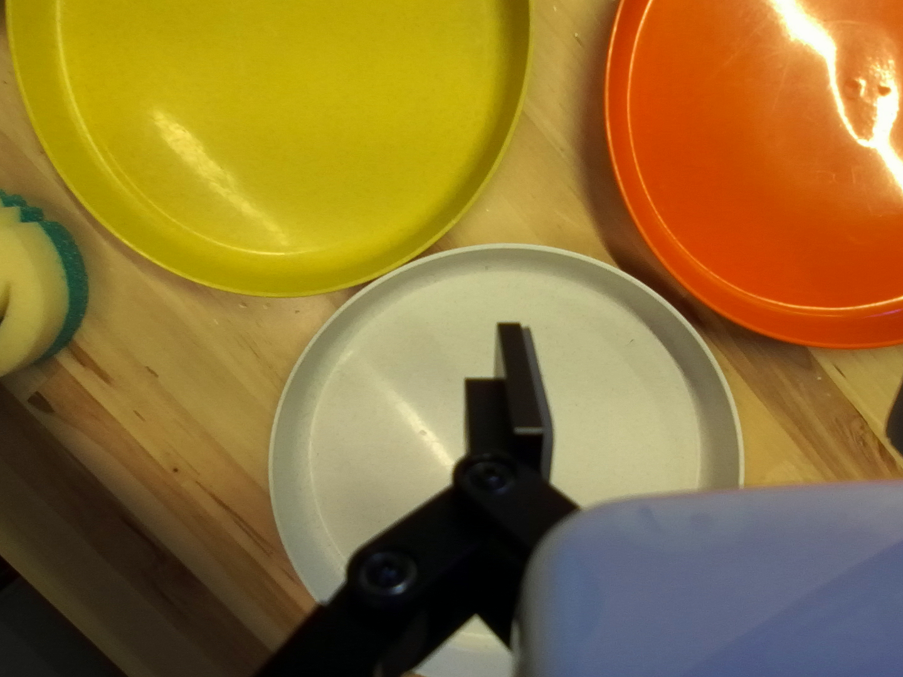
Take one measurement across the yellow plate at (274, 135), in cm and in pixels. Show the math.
Actual size ~ 22.6 cm
Edges: (45, 147), (503, 147)
Size in the image = 503 - 45 = 458 px
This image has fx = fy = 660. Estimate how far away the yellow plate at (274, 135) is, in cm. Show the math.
Distance = focal length * actual size / size in the image = 660 * 22.6 / 458 = 32.6 cm
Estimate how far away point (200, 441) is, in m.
0.381
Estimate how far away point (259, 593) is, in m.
0.400
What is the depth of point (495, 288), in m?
0.352
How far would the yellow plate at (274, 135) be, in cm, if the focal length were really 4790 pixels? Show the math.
Distance = focal length * actual size / size in the image = 4790 * 22.6 / 458 = 236.4 cm
